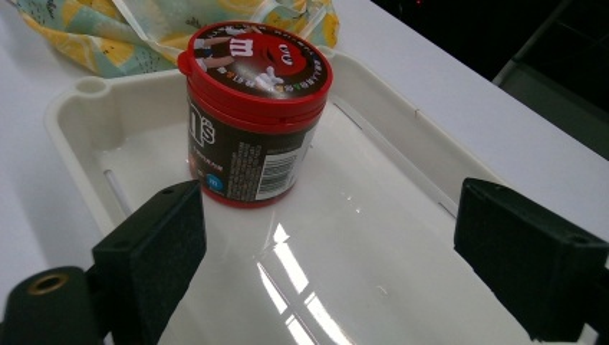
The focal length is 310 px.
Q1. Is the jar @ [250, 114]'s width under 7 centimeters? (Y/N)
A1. Y

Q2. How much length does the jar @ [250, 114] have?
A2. Around 9.0 centimeters

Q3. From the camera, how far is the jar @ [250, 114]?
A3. Around 12.3 centimeters

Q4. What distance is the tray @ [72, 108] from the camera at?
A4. Around 14.6 centimeters

